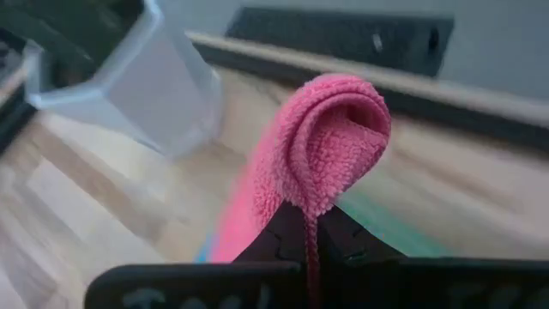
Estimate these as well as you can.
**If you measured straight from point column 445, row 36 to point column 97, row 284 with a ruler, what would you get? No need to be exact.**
35 cm

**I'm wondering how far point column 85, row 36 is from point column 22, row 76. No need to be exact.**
43 cm

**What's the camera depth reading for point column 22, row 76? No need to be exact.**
50 cm

